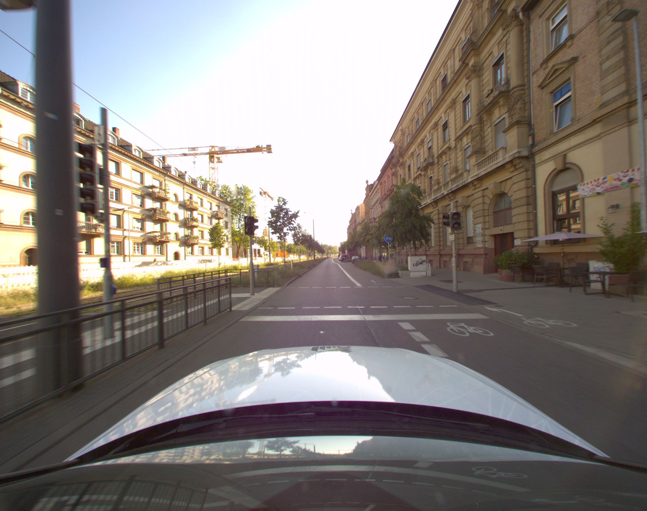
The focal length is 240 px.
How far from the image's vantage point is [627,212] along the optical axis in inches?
321

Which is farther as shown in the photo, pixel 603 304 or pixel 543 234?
pixel 543 234

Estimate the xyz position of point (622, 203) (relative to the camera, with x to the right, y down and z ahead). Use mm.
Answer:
(10103, -1694, 8301)

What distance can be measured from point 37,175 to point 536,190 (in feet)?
53.9

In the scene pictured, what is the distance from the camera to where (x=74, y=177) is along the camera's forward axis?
2881 millimetres

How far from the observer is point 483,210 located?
52.0 ft

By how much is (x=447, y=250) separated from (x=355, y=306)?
1706cm

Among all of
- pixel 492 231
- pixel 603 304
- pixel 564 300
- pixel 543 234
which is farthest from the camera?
pixel 492 231

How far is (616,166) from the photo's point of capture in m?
8.44

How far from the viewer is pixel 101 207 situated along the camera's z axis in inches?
1032

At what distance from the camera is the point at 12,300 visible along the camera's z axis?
382 inches

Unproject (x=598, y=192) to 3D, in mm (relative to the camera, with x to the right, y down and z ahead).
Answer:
(10080, -2261, 9033)

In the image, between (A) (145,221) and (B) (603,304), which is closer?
(B) (603,304)

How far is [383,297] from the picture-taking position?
8.96 meters

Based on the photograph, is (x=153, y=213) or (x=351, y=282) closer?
(x=351, y=282)

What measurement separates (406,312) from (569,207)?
36.9 feet

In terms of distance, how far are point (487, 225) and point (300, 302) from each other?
13.9 m

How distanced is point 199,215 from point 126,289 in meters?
37.1

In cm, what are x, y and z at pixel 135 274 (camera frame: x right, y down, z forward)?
(-1408, 148, 1767)

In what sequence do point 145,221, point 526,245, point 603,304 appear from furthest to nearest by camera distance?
1. point 145,221
2. point 526,245
3. point 603,304

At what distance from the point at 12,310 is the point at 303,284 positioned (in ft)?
36.0

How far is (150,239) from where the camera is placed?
34.0 metres

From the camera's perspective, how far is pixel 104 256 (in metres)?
27.2
